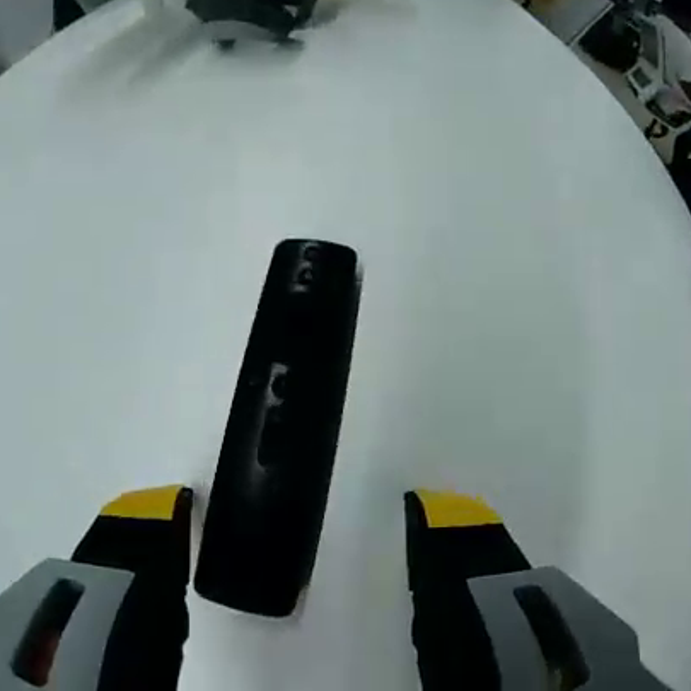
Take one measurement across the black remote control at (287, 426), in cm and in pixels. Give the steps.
Physical span ≈ 4.5 cm
Edges: (229, 415), (337, 437)
Apparent span = √((337 − 229)² + (437 − 415)²) = 110 px
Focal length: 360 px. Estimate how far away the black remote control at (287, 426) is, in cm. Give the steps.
Distance = focal length × physical span ÷ apparent span = 360 × 4.5 ÷ 110 = 14.7 cm
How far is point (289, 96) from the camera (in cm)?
26.1
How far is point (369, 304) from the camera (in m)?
0.17
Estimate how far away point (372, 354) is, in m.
0.16
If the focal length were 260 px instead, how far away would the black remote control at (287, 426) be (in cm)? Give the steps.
Distance = focal length × physical span ÷ apparent span = 260 × 4.5 ÷ 110 = 10.6 cm
